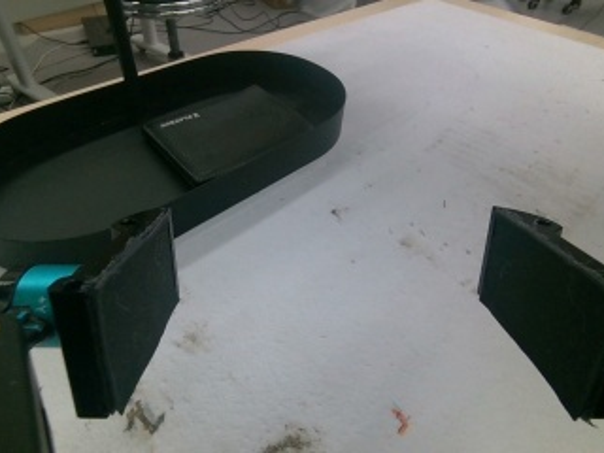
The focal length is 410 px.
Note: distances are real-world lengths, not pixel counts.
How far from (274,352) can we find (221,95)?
26.5cm

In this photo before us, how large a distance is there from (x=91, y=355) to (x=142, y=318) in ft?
0.052

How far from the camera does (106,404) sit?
70 mm

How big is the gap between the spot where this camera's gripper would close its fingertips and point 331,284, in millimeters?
126

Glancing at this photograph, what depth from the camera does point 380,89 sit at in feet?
1.366

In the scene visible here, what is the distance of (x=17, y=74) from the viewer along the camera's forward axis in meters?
1.533

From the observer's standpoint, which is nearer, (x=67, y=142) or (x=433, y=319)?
(x=433, y=319)

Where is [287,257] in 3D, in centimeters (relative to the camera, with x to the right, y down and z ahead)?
(-0.9, 1.9, 24.9)

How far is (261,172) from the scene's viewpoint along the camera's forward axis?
283mm

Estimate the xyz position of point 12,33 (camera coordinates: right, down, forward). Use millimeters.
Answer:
(-1060, -709, 1463)

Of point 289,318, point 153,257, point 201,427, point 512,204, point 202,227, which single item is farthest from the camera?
point 512,204

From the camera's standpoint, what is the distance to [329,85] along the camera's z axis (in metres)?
0.366

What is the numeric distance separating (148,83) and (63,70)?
1795 mm

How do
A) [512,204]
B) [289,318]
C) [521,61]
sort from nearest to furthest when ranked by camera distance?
[289,318] < [512,204] < [521,61]

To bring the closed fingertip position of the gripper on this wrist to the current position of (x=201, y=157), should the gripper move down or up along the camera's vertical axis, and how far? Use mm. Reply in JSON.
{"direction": "up", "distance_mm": 57}

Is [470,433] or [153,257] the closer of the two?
[153,257]

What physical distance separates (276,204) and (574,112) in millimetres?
323

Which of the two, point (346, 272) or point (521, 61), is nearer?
point (346, 272)

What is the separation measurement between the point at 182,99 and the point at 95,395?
0.343 metres

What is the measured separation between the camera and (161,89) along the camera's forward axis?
35.7cm

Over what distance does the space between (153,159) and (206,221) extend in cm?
8.1

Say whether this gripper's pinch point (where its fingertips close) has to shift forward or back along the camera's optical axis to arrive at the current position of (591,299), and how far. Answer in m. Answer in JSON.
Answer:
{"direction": "back", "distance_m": 0.043}

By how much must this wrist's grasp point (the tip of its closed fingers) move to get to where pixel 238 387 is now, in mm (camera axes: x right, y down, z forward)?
(-37, 68, 76)

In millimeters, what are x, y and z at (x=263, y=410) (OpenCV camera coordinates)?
(-17, 83, 183)

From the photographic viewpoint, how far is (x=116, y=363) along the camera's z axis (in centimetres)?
7.1

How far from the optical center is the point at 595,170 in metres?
0.333

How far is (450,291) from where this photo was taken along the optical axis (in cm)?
23.7
